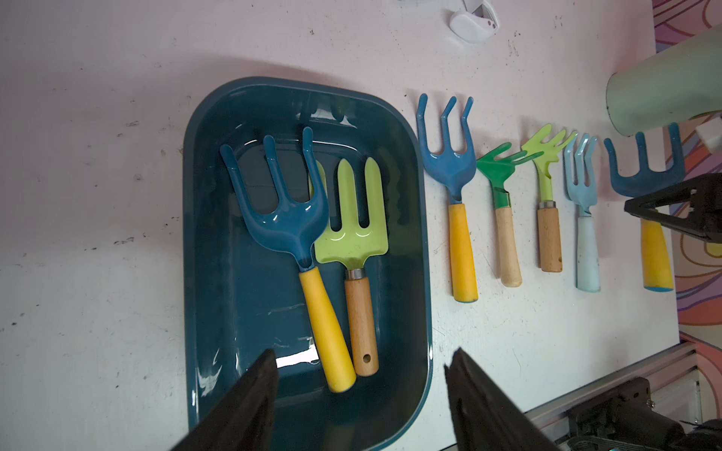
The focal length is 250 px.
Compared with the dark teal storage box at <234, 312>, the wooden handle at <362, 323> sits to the right in the photo.
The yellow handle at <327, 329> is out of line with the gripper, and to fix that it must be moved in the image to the right.
